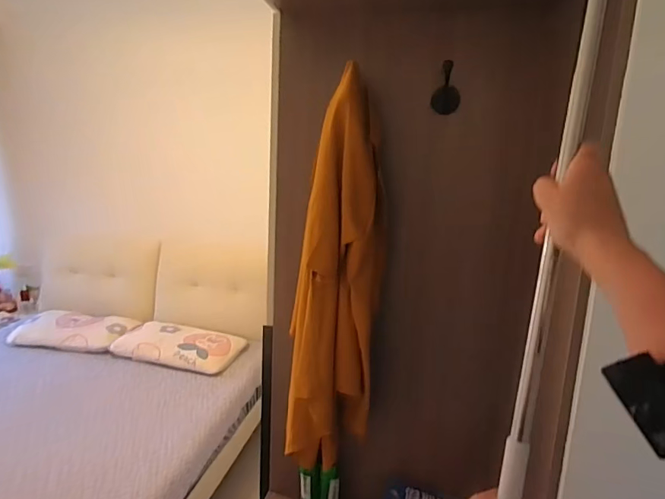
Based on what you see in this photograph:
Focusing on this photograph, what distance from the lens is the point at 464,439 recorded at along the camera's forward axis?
1098mm

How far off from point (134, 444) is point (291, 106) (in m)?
1.559

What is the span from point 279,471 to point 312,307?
1.728 ft

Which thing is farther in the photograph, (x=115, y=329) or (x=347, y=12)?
(x=115, y=329)

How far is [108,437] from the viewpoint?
191.0 centimetres

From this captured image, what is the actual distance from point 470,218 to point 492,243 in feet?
0.260

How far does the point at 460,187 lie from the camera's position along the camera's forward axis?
1.058 metres

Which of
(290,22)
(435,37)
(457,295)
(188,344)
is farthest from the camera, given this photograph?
(188,344)

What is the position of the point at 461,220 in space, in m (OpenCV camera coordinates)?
(0.313, -0.071, 1.082)

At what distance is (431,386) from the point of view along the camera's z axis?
1127 millimetres

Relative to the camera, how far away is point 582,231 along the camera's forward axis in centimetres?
41.6

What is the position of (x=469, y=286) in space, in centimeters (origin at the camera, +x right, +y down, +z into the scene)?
(33.8, 9.1, 110.5)

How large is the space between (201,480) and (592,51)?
2081 millimetres

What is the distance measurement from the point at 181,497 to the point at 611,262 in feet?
6.059

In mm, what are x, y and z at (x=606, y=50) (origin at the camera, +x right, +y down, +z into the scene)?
(365, -265, 597)

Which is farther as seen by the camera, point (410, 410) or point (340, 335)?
point (410, 410)

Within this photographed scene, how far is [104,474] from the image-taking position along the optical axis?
1639 millimetres

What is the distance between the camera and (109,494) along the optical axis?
1.535 metres

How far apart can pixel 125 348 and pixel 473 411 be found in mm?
2050

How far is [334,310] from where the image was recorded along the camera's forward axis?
965mm

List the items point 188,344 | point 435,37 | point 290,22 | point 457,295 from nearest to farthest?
point 435,37 < point 290,22 < point 457,295 < point 188,344

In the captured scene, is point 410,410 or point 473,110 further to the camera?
point 410,410

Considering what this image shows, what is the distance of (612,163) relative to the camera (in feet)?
2.010
